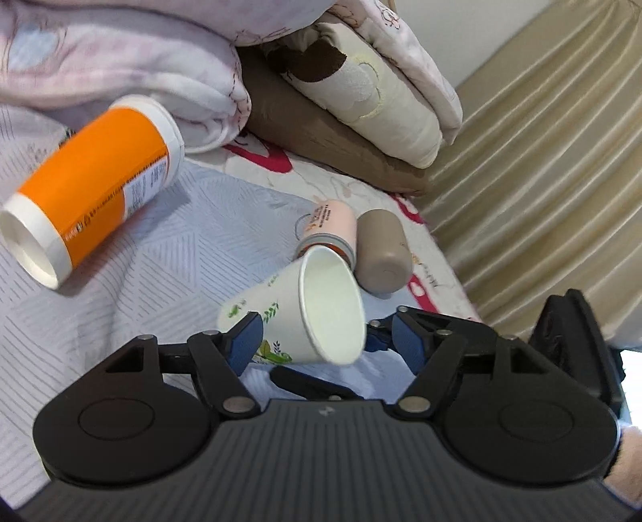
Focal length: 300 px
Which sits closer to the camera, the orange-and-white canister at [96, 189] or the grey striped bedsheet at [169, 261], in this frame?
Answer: The orange-and-white canister.
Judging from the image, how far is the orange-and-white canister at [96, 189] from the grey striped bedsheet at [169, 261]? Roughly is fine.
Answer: Approx. 0.09 metres.
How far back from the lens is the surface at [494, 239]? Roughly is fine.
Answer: Approx. 0.99 metres.
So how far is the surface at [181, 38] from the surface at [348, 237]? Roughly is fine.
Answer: Approx. 0.27 metres.
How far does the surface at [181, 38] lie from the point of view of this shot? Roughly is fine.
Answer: Approx. 0.21 metres.
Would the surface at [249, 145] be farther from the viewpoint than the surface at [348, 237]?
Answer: Yes.
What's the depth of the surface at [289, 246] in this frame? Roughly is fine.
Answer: Approx. 0.33 metres.
